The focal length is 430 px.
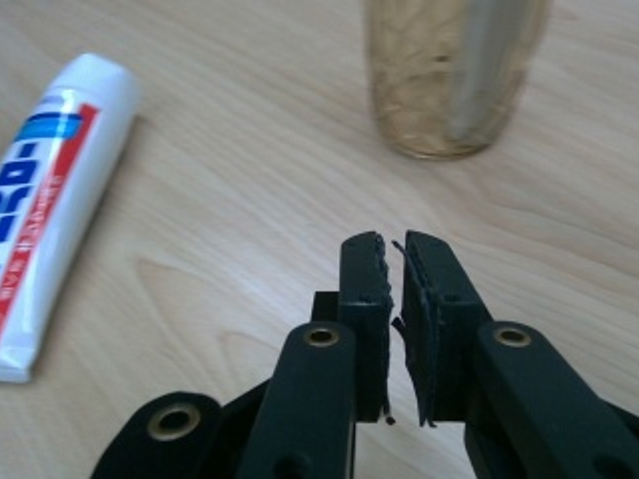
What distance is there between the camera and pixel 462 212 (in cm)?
18.7

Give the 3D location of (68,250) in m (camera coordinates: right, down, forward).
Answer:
(-0.104, 0.005, 0.189)

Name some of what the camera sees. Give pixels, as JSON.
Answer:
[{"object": "glass", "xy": [450, 76]}]

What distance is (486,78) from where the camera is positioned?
170 mm

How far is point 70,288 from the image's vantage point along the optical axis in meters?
0.19

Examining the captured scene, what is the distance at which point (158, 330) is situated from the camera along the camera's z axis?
0.18 m

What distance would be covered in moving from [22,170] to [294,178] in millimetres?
114

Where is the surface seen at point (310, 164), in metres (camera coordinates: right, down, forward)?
(-0.004, -0.037, 0.215)

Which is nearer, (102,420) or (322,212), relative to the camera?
(102,420)

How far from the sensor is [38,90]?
282 mm

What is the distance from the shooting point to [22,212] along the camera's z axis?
182mm

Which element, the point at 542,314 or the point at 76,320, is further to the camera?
the point at 76,320

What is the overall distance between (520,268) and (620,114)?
4.37 inches

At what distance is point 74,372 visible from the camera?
17.1 centimetres

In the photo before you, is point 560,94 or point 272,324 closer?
point 272,324

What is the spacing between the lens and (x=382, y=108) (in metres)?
0.20

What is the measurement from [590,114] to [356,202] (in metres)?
0.13

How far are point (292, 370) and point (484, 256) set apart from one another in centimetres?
13.0
